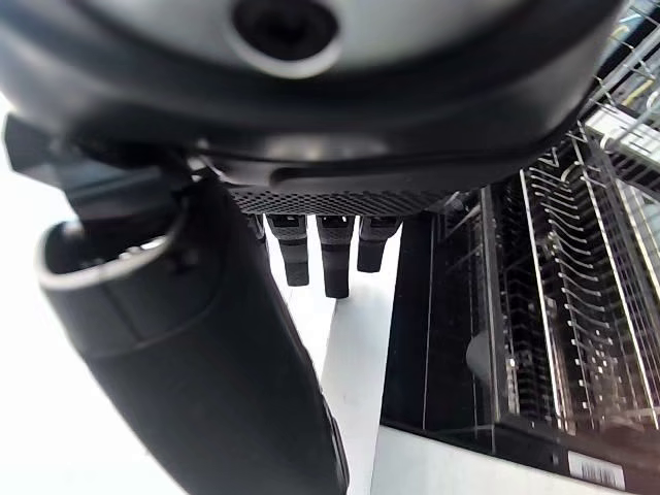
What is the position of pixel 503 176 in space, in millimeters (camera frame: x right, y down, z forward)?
(36, -17, 64)

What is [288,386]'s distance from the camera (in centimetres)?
7.1

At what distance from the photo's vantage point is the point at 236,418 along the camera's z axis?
64mm

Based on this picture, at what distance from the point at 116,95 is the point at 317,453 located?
0.287ft

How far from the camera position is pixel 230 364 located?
6.0cm

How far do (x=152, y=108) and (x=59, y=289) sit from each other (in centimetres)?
3.1

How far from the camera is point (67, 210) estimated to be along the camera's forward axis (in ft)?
0.970

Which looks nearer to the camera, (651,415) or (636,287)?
(651,415)

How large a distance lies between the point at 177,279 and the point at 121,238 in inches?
0.54

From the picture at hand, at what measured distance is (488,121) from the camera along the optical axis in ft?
0.169

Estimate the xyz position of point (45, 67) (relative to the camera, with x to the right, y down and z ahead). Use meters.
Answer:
(-0.038, -0.026, 0.041)

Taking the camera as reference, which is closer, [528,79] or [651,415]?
[528,79]

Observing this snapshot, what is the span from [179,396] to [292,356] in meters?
0.024

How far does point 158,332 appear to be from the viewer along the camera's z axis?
0.053 m

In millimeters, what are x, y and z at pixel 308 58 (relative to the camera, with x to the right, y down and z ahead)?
(-3, -27, 43)

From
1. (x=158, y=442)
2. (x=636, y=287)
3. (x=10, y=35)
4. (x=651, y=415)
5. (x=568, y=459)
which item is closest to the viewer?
(x=10, y=35)

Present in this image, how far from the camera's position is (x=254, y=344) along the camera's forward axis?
6.3cm

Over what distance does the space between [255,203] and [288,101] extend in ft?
0.148

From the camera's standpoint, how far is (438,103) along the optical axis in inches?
1.90

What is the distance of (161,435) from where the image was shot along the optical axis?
61mm

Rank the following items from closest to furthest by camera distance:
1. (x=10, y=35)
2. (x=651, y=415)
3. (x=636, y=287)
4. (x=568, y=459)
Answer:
(x=10, y=35)
(x=568, y=459)
(x=651, y=415)
(x=636, y=287)

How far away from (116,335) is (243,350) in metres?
0.022

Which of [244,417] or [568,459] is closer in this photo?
[244,417]
